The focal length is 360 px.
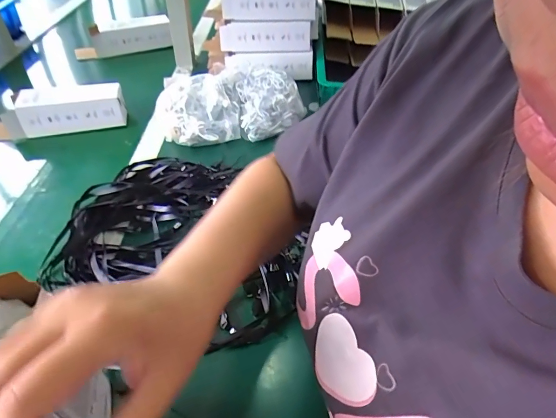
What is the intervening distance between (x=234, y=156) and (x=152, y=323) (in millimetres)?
486

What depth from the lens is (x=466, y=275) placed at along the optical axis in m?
0.194

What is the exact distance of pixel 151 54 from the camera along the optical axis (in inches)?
37.91

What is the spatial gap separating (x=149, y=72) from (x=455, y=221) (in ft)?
3.353

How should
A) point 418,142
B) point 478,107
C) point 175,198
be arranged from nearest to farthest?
point 478,107
point 418,142
point 175,198

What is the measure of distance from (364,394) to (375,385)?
0.010 metres

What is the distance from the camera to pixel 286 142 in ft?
1.256

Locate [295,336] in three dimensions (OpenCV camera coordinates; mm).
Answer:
(21, 149, 428)

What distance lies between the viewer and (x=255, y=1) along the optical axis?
72.4 cm

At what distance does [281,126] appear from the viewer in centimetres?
68.9

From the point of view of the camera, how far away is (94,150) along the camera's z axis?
69.3cm

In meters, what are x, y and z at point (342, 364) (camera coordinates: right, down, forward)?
(0.041, 0.097, 0.229)

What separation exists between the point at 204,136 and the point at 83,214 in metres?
0.239

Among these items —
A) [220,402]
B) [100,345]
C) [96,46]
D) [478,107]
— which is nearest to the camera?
[100,345]

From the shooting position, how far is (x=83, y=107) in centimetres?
66.6

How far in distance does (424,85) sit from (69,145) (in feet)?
2.200

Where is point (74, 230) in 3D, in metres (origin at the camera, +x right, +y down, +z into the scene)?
(-0.277, 0.029, 0.495)

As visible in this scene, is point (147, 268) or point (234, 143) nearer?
point (147, 268)

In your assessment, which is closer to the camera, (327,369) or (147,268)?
(327,369)

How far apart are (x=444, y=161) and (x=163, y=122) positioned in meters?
0.556

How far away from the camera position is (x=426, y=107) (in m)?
0.230

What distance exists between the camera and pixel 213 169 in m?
0.591

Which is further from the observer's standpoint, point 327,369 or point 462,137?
point 327,369
